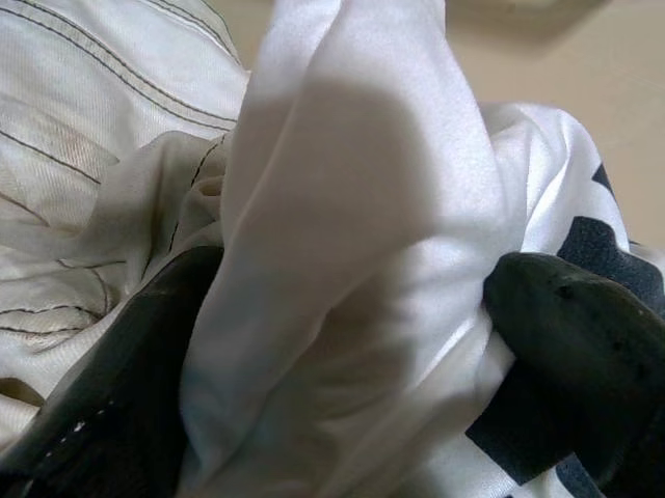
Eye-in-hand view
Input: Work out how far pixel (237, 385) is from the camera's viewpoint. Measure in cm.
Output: 6.8cm
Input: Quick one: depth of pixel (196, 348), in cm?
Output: 6.8cm
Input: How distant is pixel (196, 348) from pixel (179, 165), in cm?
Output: 6.1cm
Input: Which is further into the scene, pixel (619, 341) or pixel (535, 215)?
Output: Pixel (535, 215)
